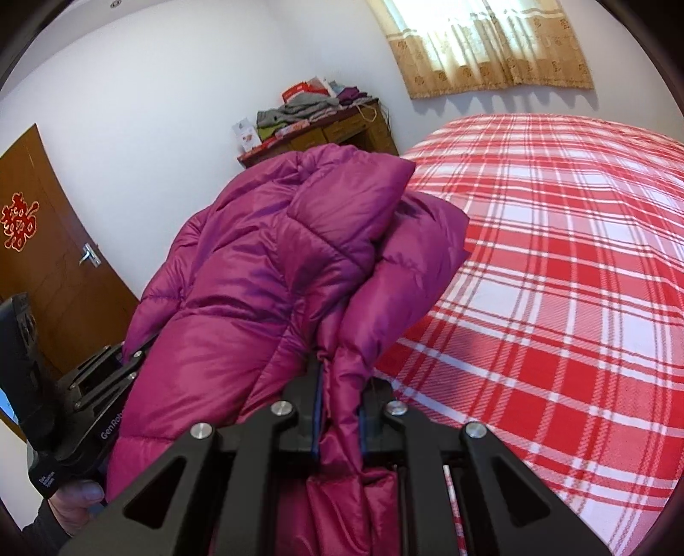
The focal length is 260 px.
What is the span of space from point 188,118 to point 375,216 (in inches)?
83.92

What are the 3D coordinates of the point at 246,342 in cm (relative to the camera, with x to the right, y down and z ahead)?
(-3.7, 2.1, 10.3)

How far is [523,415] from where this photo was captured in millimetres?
137

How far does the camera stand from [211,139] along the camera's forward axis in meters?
1.62

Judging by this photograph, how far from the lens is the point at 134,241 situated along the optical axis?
137.7cm

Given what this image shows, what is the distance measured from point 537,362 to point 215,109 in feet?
7.62

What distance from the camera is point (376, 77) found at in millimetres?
1511

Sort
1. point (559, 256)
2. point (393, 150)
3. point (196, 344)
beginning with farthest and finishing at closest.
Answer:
point (393, 150) → point (559, 256) → point (196, 344)

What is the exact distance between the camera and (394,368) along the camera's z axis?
8.48 inches

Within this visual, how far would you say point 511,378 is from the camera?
16.2cm

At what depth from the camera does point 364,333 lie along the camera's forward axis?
0.314ft

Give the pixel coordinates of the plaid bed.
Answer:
[555, 278]

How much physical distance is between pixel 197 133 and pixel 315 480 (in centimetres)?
216.3

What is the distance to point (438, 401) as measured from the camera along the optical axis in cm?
17.7

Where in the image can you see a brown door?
(51, 248)

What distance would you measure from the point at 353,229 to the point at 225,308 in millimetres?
65

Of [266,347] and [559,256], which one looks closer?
[266,347]

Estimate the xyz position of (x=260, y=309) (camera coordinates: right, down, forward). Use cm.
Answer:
(-3.2, 0.8, 11.0)

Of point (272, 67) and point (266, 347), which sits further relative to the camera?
point (272, 67)
